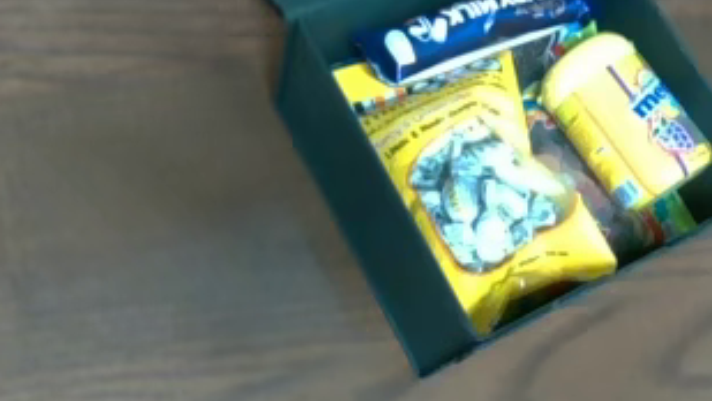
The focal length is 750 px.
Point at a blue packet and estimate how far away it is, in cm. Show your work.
Location: (480, 26)
Edge pixels: (469, 0), (486, 55)
Span in pixels = √((486 - 469)² + (55 - 0)²) = 58 px
Physical span ≈ 3.2 cm
Distance from the camera = focal length · physical span / span in pixels = 750 · 3.2 / 58 = 41.4 cm
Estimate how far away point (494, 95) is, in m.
0.390
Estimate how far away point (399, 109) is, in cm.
39.3
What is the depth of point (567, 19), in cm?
42.9
